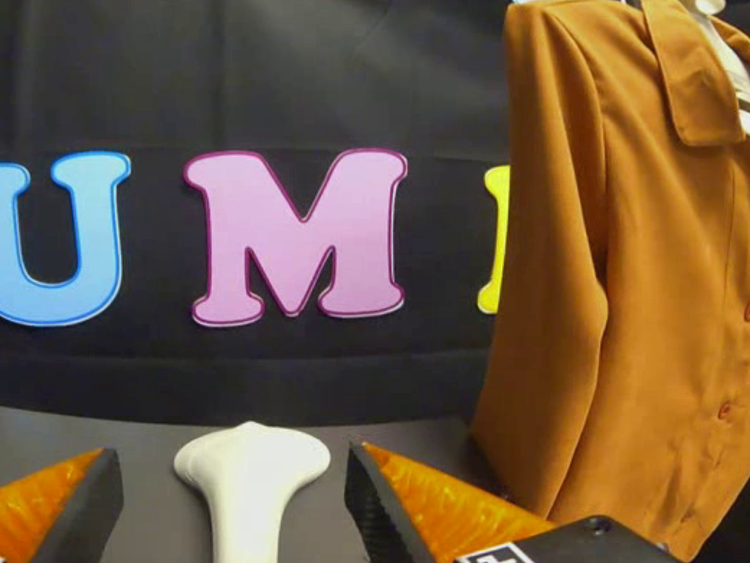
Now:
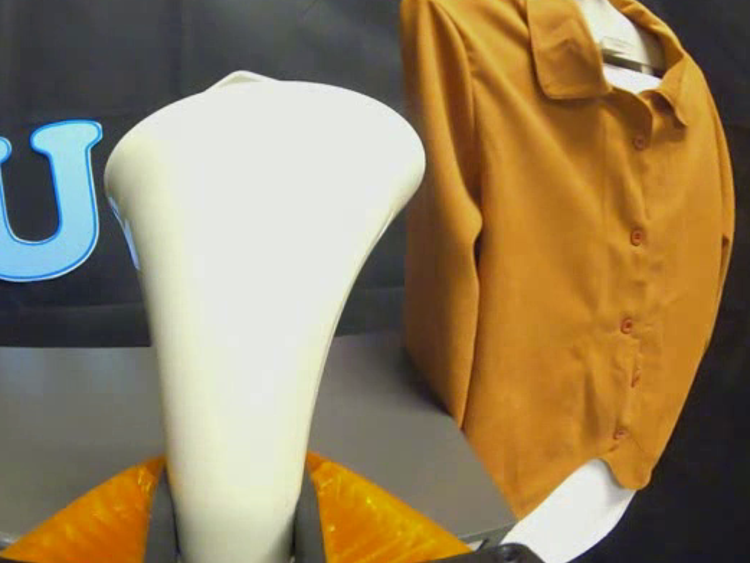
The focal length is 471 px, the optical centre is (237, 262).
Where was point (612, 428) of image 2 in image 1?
[683, 512]
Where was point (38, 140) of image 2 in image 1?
[59, 171]
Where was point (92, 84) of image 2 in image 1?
[123, 111]
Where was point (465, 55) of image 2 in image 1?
[594, 85]
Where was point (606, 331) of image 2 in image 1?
[705, 419]
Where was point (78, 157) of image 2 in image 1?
[103, 194]
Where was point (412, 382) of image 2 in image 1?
[488, 486]
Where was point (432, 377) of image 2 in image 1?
[516, 485]
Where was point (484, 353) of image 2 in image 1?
[587, 463]
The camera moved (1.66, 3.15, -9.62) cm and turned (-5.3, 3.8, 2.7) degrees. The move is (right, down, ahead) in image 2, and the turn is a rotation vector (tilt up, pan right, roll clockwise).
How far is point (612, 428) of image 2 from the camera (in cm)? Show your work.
Same point in image 1: (683, 512)
Lens distortion: too large to triangulate
Depth by eye: about 35.4 cm
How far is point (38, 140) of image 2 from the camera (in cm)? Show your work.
Same point in image 1: (59, 171)
Lens distortion: too large to triangulate
Depth by eye: about 78.8 cm
